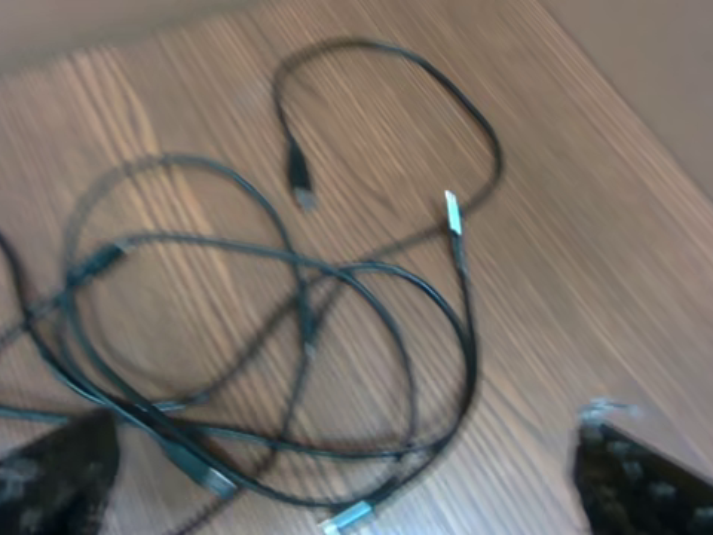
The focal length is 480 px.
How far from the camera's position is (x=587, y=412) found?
12.49 inches

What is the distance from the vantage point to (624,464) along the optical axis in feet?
0.261

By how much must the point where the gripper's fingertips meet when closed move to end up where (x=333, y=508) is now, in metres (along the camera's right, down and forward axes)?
(-0.011, 0.101, 0.172)

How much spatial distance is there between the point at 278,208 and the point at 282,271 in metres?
0.047

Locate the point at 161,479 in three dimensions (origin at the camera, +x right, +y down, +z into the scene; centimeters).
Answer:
(-10.6, 11.5, 26.0)

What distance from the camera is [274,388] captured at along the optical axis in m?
0.288

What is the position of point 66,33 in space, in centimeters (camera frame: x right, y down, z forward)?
(-21.1, -17.0, 34.6)

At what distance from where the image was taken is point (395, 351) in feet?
1.017

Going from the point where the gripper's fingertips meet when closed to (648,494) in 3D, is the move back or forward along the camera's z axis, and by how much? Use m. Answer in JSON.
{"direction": "back", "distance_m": 0.022}

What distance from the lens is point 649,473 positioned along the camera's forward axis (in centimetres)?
7.4

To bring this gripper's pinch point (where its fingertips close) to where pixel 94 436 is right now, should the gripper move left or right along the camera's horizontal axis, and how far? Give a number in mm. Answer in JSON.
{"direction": "left", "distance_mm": 46}

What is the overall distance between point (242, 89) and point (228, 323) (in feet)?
0.604

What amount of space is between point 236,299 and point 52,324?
106 millimetres

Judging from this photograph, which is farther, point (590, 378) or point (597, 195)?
point (597, 195)

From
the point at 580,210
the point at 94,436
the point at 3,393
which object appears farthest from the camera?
the point at 580,210

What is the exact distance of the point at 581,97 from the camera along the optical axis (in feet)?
1.410

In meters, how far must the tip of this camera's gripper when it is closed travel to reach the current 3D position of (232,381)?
0.206

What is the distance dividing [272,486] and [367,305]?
0.401ft

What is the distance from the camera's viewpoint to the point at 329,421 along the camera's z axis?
0.940 feet

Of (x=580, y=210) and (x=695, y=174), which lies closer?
(x=580, y=210)

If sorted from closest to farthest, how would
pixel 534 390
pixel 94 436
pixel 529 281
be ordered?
1. pixel 94 436
2. pixel 534 390
3. pixel 529 281

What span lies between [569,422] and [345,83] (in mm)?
298

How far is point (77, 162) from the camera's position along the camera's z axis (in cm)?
32.1

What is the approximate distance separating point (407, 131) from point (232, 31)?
0.537ft

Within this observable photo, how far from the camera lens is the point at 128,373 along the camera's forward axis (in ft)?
0.907

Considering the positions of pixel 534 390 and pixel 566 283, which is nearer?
pixel 534 390

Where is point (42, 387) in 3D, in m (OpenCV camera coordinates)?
(-0.176, 0.067, 0.266)
